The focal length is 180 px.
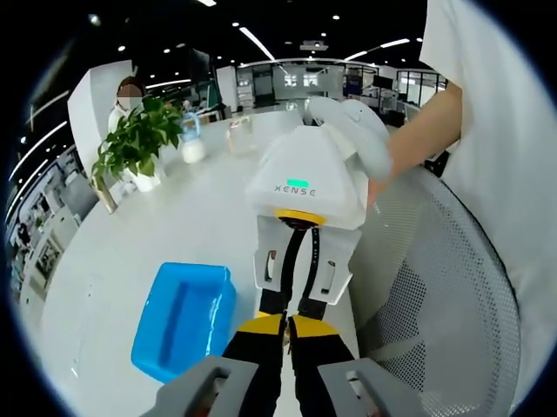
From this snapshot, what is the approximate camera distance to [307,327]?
0.303ft

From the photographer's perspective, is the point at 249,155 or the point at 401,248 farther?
the point at 249,155

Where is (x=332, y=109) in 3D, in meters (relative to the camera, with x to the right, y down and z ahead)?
(0.023, -0.061, 0.080)

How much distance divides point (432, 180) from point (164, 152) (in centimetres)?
127.0

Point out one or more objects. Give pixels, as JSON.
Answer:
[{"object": "mesh office chair", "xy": [435, 287]}]

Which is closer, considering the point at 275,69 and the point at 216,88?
the point at 216,88

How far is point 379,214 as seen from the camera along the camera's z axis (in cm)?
28.3

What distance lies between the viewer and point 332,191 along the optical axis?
7.9 cm

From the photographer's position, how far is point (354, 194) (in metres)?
0.084

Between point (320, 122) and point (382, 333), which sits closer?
point (320, 122)

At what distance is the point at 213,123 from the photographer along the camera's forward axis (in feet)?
4.280

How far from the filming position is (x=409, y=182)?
0.226 meters

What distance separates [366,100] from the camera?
10.029 feet

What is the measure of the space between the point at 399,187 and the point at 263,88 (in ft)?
20.651

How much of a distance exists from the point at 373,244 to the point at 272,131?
30.75 inches

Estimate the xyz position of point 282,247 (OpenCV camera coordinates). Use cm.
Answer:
(-0.6, 1.8, 15.0)

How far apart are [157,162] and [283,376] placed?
28.08 inches

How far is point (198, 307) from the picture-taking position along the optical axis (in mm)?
231
